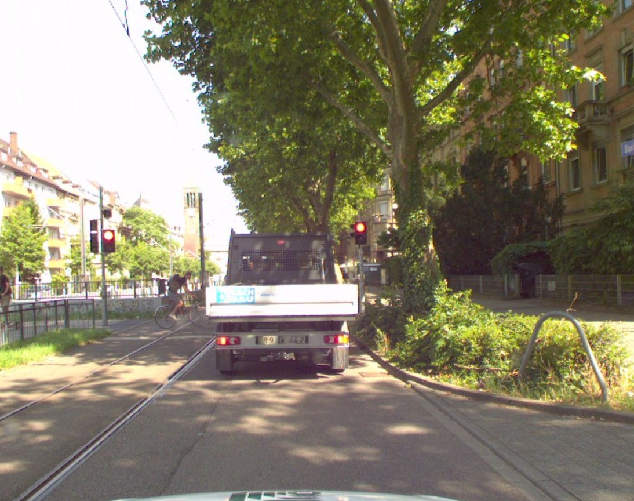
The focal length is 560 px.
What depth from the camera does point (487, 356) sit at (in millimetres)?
7490

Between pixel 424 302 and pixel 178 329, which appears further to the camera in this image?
pixel 178 329

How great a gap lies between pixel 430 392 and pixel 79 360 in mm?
6758

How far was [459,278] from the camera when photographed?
1183 inches

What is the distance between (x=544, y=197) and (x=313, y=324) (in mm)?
22081

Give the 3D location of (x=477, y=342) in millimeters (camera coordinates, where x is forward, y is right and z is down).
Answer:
(7652, 2094, 1218)

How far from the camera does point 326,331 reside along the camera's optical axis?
818 centimetres

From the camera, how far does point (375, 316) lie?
42.0ft

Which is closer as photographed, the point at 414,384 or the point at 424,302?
the point at 414,384

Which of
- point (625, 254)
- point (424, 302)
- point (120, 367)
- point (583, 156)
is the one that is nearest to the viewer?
point (120, 367)

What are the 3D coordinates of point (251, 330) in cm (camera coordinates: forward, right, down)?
(893, -110, 128)

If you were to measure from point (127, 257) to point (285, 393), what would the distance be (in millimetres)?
74262

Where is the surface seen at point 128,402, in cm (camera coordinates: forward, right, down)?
(660, -232, 184)

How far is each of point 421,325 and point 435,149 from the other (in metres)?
8.25

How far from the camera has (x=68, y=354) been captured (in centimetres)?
1098

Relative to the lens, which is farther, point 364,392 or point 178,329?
point 178,329

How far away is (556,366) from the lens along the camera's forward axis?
22.1 ft

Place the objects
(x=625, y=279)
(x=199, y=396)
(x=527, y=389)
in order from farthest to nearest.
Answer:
(x=625, y=279) → (x=199, y=396) → (x=527, y=389)

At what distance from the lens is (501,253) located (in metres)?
24.3

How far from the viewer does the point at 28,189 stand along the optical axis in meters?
67.2

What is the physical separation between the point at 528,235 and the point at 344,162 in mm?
9224

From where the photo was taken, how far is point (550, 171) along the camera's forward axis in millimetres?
32038

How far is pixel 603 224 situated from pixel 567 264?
110 inches
